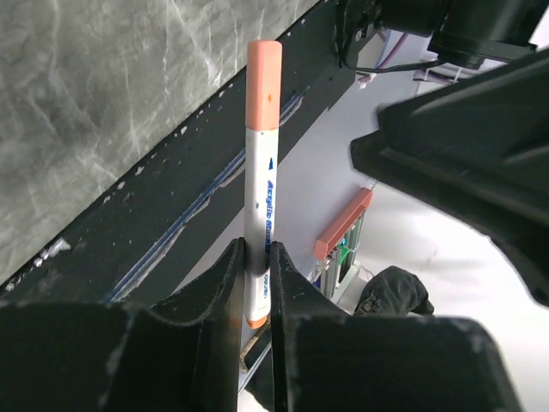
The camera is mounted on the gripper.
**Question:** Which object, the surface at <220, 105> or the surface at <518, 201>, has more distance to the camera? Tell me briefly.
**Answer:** The surface at <220, 105>, I'd say.

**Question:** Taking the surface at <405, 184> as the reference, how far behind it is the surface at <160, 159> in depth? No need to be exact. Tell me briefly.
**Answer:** Looks like 67 mm.

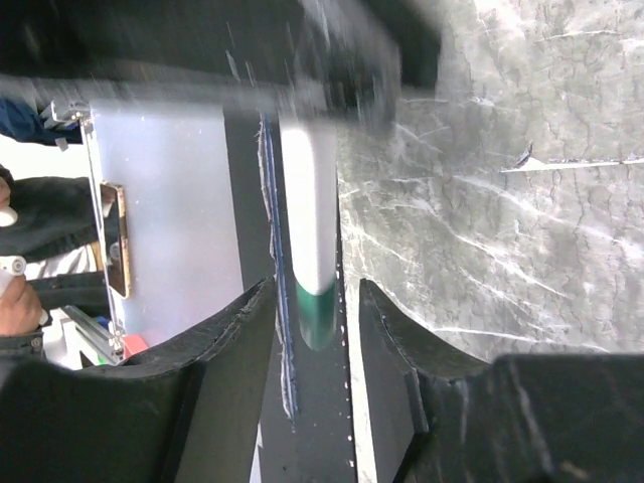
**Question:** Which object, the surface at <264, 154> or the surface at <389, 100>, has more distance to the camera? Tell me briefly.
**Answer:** The surface at <264, 154>, I'd say.

